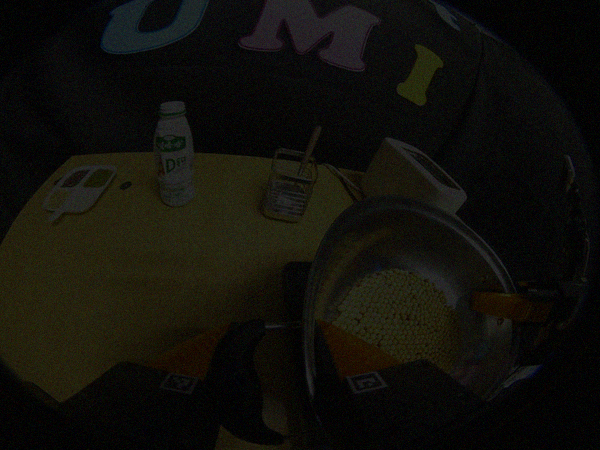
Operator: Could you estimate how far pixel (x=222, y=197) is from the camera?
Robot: 39.0 centimeters.
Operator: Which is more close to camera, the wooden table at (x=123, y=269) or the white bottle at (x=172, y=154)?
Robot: The wooden table.
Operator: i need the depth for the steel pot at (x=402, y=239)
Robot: 23.7 centimeters.
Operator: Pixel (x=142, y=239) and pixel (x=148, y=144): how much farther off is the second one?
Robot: 17.4 centimeters.
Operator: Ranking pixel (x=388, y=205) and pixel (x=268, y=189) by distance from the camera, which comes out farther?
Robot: Pixel (x=268, y=189).
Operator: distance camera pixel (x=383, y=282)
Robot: 22.3 centimeters.
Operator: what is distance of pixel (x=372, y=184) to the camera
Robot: 48.7 centimeters.
